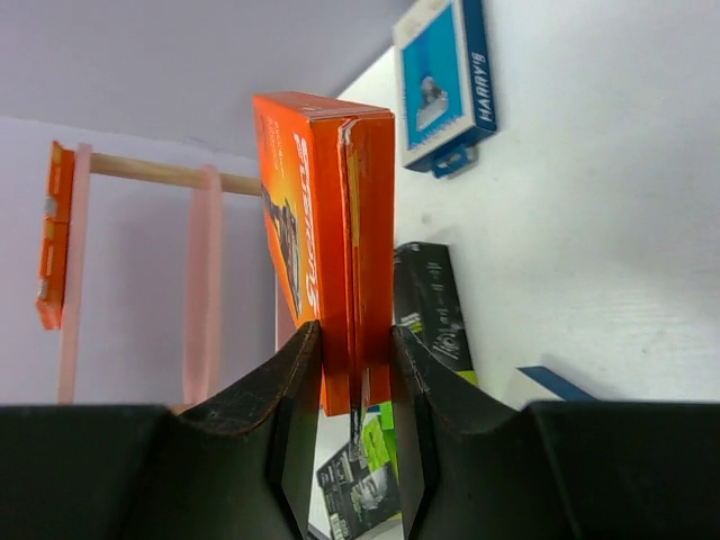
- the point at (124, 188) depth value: 835 mm
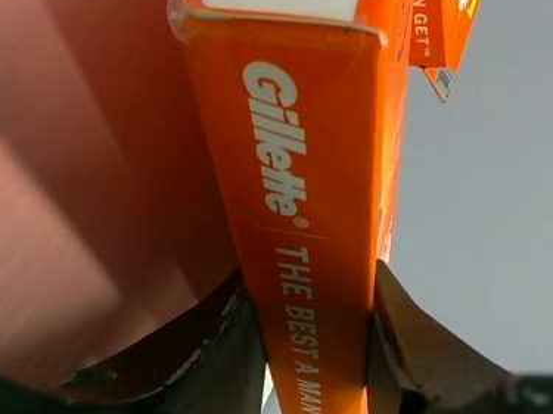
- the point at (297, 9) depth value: 67 mm
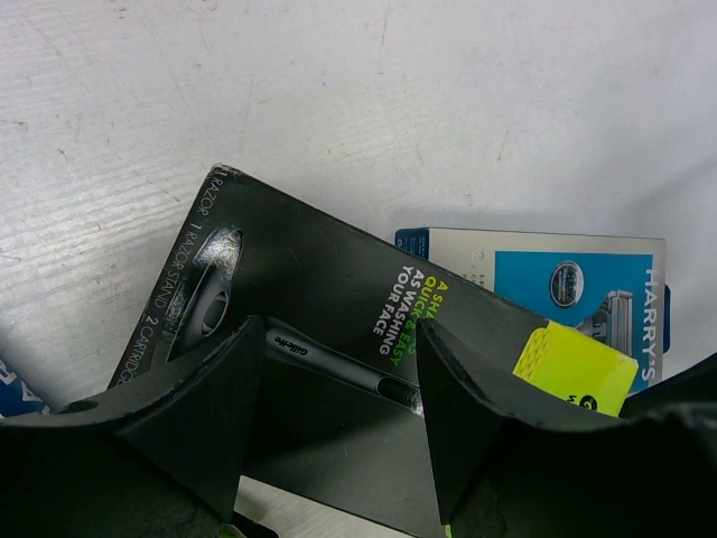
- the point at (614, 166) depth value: 316 mm
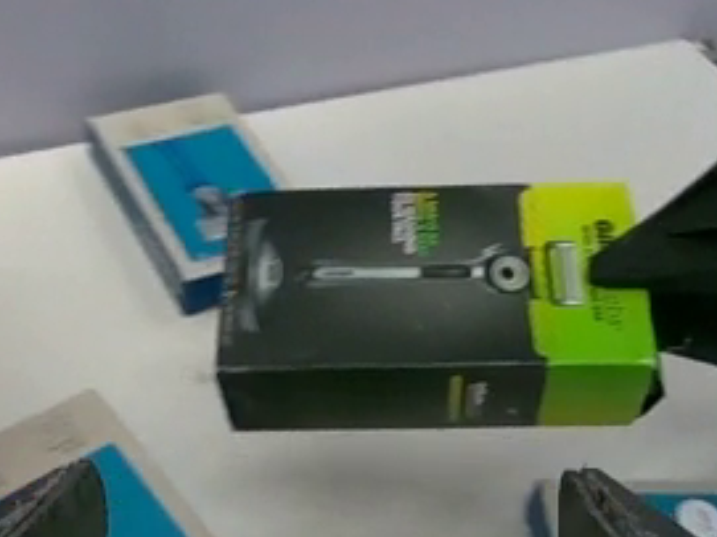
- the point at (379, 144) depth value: 880 mm
